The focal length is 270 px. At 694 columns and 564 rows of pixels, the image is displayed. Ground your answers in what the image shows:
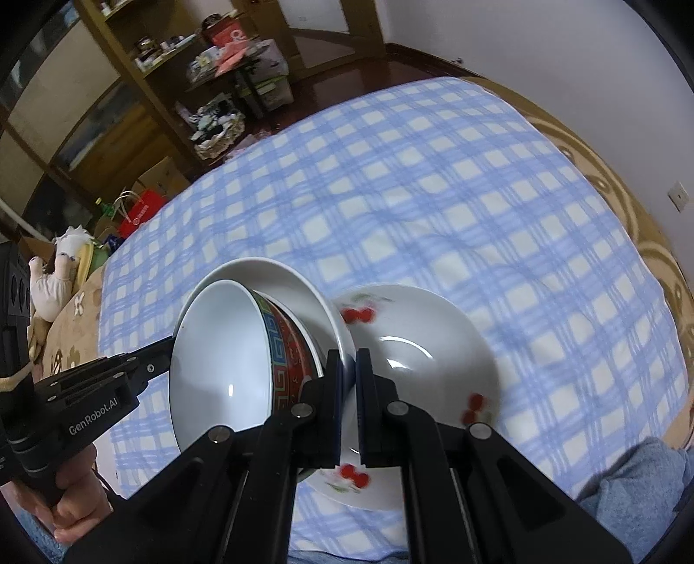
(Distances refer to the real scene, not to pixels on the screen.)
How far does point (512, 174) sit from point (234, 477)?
367 mm

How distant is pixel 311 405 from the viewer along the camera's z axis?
80mm

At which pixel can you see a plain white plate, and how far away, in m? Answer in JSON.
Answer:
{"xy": [282, 271], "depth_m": 0.148}

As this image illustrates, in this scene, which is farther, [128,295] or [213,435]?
[128,295]

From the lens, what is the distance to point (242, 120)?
1.11 metres

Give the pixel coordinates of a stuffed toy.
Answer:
(65, 269)

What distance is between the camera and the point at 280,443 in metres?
0.06

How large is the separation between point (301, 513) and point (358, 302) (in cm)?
22.1

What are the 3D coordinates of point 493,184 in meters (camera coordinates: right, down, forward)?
(0.173, -0.122, 0.264)

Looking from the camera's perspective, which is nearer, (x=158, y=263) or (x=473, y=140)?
(x=473, y=140)

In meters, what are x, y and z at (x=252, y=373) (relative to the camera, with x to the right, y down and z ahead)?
(-0.061, 0.055, 0.159)

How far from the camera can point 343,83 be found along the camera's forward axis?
1362 mm

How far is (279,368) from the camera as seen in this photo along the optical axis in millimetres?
106

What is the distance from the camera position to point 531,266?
22.3 centimetres

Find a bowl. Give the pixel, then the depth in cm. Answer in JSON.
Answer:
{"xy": [217, 360], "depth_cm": 15.9}

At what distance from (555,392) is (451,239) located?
182 mm

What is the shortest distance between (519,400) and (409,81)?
1740 mm

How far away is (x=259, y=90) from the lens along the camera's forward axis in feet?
3.68

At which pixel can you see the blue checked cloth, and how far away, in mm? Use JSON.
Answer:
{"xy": [434, 195], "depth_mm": 278}

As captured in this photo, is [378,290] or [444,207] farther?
[444,207]

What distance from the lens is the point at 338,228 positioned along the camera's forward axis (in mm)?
288
